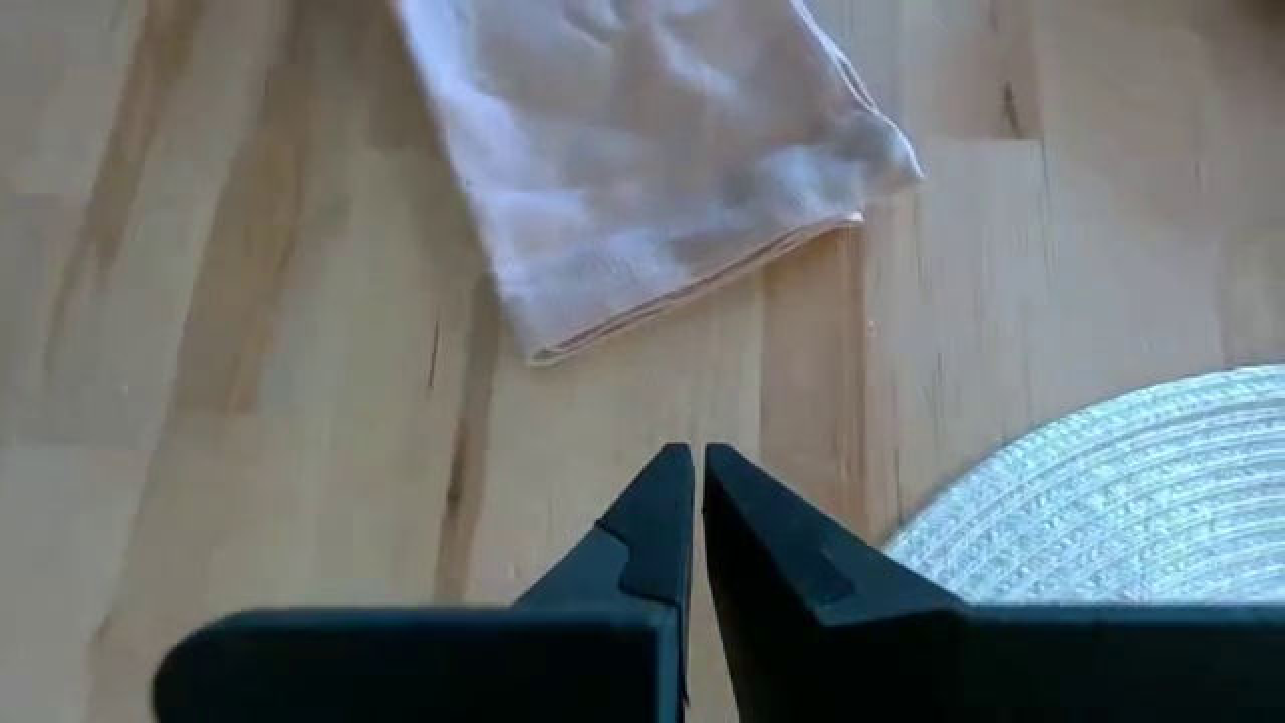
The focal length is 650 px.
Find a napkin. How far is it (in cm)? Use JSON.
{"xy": [643, 139], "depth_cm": 20.8}
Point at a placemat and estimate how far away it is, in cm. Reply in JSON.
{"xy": [1125, 501], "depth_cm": 17.3}
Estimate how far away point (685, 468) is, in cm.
9.4
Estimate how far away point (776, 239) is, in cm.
19.7
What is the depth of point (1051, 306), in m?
0.188
